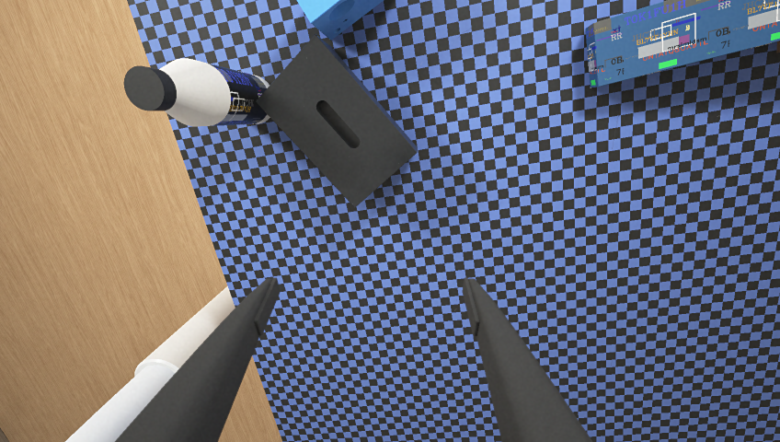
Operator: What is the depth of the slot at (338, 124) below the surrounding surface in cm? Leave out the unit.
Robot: 1.4
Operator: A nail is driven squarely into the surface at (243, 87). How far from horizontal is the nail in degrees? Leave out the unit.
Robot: 0
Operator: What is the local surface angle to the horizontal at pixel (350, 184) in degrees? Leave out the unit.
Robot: 0
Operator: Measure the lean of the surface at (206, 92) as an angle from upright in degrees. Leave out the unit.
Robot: 24
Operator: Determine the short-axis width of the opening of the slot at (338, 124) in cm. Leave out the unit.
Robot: 1.3
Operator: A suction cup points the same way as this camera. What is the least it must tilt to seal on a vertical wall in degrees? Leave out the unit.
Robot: 72
